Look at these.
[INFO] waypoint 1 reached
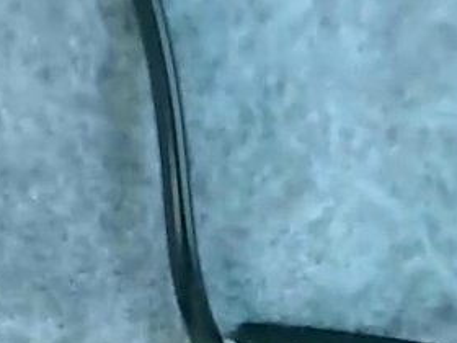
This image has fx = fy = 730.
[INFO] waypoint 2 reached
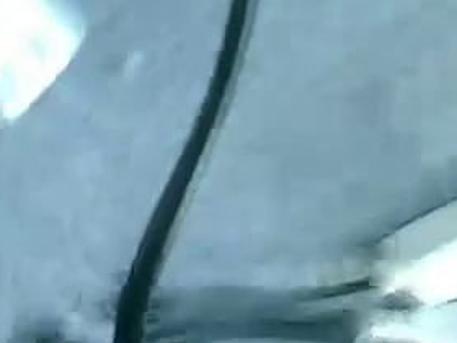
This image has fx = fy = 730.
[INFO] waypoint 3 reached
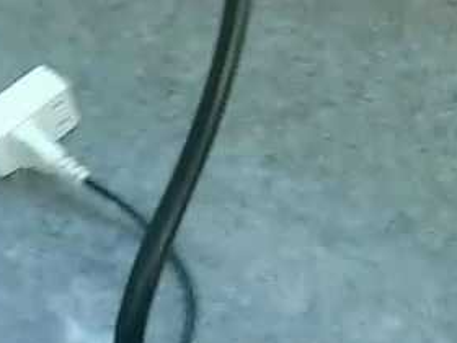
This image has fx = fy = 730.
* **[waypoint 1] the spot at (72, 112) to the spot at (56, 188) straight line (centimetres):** 1.3
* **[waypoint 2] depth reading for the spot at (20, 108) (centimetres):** 21.5
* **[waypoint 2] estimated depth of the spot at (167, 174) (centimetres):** 24.4
